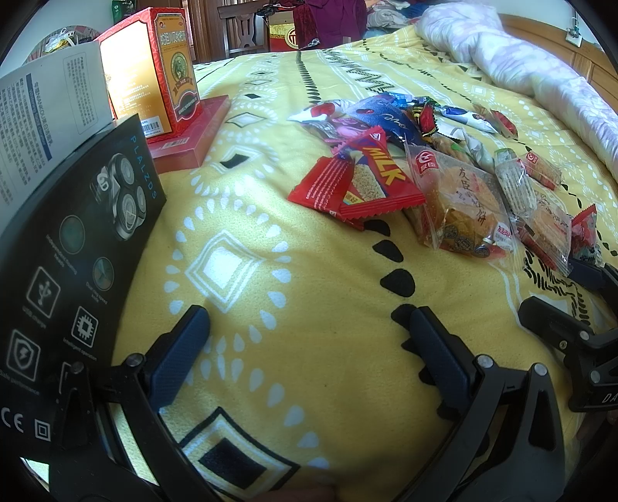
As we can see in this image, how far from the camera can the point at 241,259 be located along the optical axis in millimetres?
115

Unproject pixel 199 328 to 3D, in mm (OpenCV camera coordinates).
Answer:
(-44, 35, 87)

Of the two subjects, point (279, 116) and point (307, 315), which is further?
point (279, 116)

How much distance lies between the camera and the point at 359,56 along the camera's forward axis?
63.2 centimetres

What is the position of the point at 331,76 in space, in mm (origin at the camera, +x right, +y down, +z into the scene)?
(53, -337, 385)

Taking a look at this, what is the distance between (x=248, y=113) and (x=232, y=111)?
30 mm

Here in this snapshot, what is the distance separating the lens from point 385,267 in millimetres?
111

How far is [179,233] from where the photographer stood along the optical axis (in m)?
0.13

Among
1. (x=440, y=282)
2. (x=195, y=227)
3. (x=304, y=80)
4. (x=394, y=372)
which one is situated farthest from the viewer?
(x=304, y=80)

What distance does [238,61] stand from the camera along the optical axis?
0.62 m

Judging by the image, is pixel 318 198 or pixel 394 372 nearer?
pixel 394 372

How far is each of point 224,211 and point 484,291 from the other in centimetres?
15.3

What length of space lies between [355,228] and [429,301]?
0.181 feet

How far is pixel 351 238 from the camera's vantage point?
122mm

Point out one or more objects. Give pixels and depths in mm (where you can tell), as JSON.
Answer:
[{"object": "flat red box", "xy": [192, 135], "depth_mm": 189}, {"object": "white box", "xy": [42, 115]}, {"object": "yellow patterned bedspread", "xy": [270, 270], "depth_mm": 110}, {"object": "red MILK bar", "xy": [370, 178], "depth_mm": 114}, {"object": "red-and-gold carton", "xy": [154, 69], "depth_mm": 132}, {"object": "cake", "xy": [463, 204], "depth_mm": 99}]

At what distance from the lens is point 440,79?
416mm

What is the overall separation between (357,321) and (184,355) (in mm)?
71

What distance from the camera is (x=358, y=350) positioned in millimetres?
85
